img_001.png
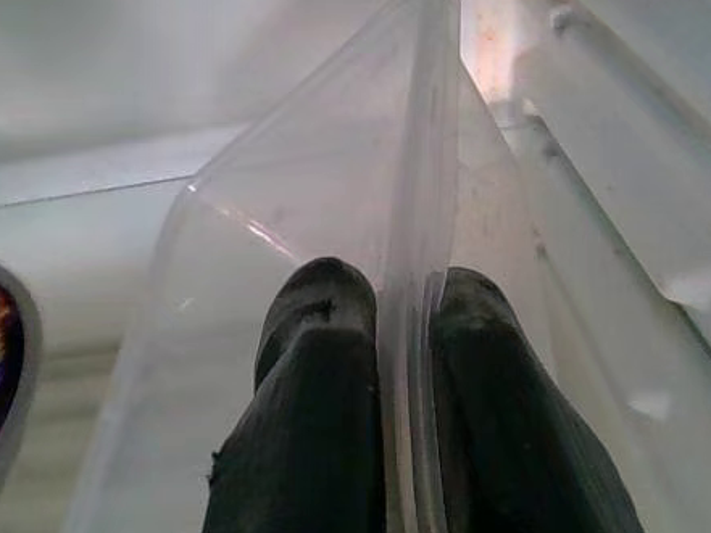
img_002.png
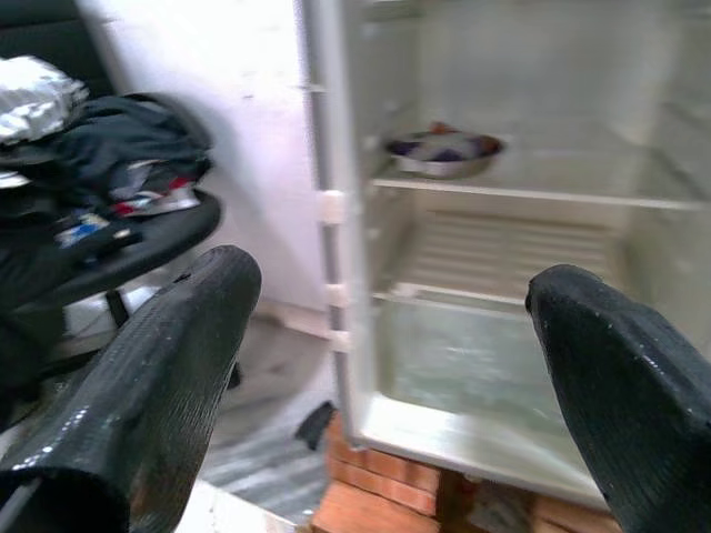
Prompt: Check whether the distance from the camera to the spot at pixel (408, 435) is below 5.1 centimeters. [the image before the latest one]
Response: No.

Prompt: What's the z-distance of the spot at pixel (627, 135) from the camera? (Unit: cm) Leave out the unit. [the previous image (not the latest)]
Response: 20.8

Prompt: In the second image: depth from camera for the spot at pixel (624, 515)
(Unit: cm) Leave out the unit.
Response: 7.0

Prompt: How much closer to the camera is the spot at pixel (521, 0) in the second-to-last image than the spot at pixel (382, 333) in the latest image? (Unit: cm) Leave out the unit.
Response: 40.8

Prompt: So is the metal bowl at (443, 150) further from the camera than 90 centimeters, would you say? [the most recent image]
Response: No.

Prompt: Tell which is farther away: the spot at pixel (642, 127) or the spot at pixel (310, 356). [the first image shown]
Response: spot at pixel (642, 127)

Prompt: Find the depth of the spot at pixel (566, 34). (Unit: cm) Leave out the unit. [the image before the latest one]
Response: 25.1

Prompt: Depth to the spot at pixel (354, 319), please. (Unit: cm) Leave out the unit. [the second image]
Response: 59.9

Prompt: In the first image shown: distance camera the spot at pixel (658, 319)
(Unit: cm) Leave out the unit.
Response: 20.6

